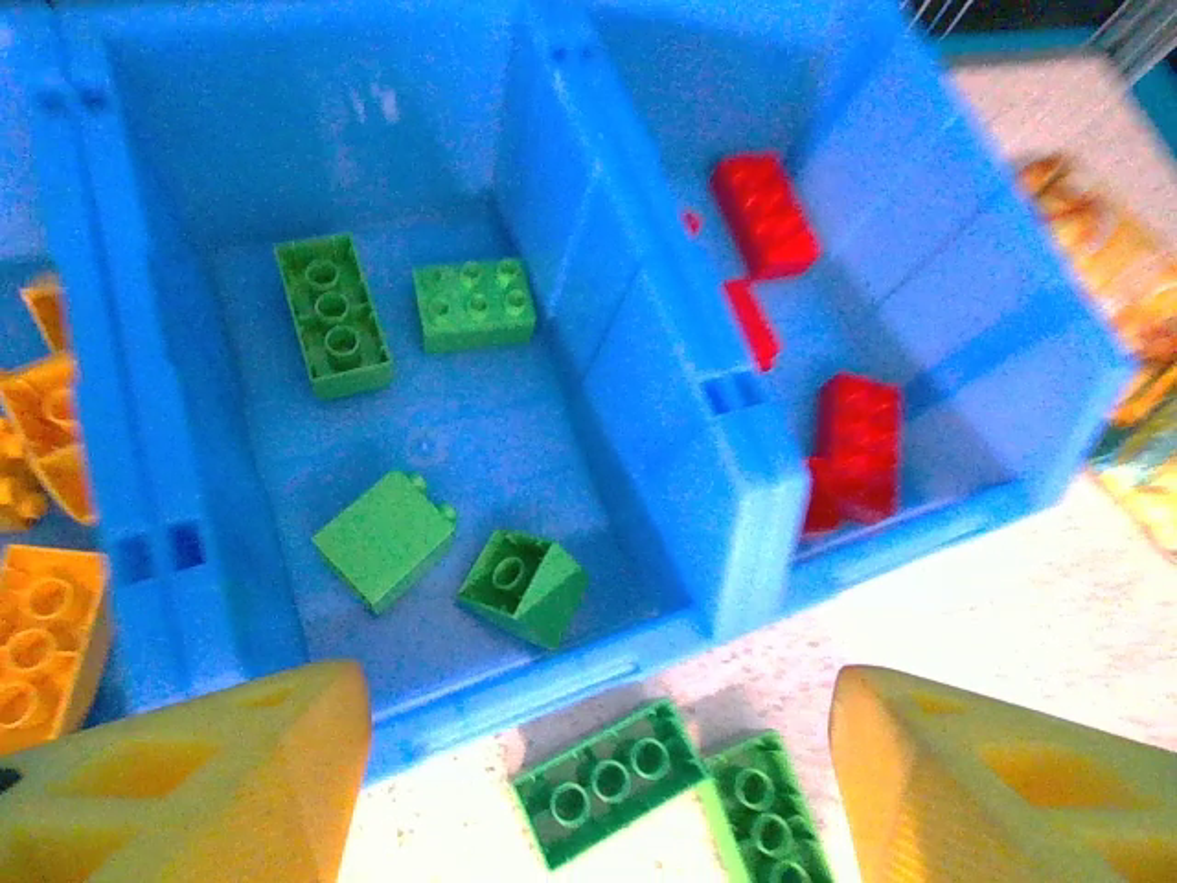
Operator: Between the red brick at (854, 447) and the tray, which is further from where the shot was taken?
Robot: the red brick
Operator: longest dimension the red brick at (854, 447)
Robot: 2.7 in
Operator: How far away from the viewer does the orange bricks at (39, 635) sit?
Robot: 8.8 in
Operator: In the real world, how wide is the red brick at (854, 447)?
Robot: 1.4 in
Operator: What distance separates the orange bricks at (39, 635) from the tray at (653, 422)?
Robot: 8.2 in
